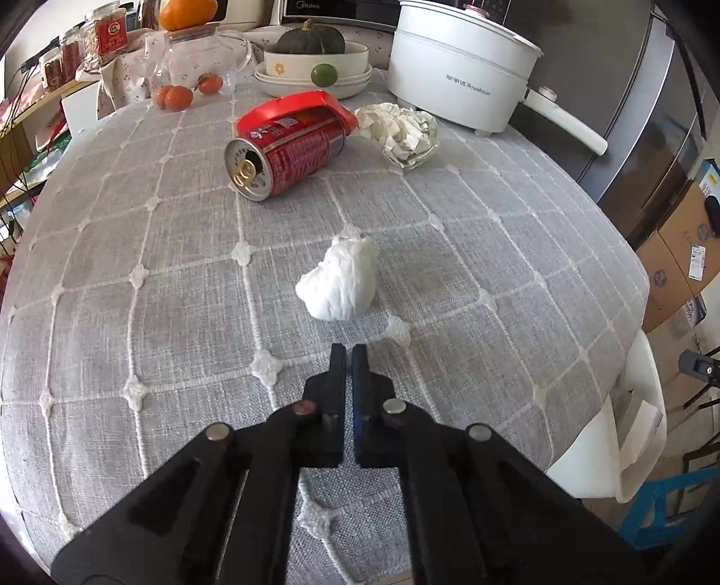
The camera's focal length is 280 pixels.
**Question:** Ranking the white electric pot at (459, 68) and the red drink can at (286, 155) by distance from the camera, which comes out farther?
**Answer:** The white electric pot is deeper.

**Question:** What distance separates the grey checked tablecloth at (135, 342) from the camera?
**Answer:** 4.3 inches from the camera.

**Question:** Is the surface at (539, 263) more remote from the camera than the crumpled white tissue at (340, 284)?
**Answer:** Yes

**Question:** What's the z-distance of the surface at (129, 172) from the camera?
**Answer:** It's about 7.3 inches away.

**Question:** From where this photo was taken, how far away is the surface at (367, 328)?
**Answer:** 5.6 inches from the camera.

